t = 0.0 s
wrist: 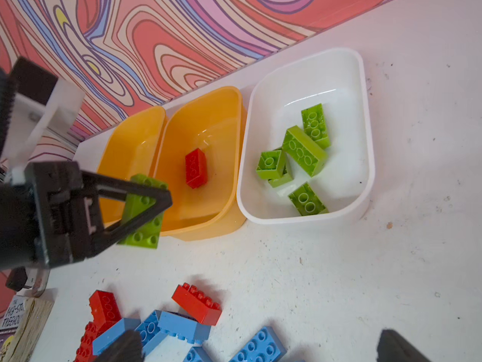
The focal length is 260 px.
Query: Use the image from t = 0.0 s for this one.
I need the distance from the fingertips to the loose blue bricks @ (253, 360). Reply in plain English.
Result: The gap is 8.6in.
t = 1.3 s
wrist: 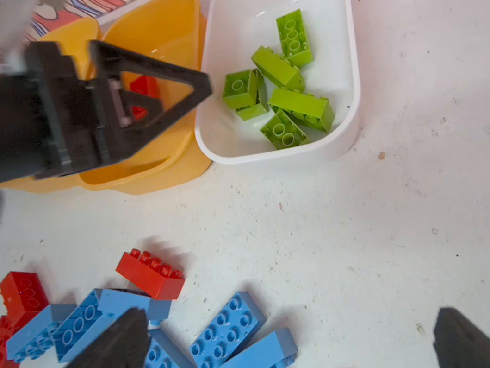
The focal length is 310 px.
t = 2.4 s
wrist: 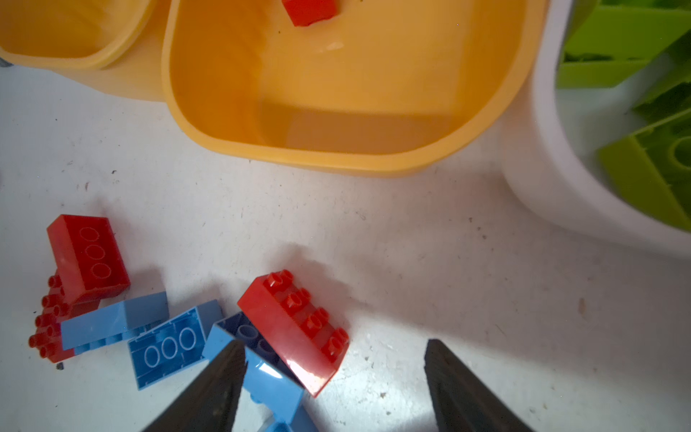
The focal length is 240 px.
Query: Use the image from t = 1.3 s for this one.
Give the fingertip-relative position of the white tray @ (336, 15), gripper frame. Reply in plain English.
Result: 2.5in right, 2.0in up and 13.5in forward.
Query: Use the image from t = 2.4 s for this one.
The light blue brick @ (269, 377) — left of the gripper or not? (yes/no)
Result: Yes
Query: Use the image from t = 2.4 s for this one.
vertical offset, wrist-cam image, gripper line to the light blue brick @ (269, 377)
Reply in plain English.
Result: About 1.7in down.
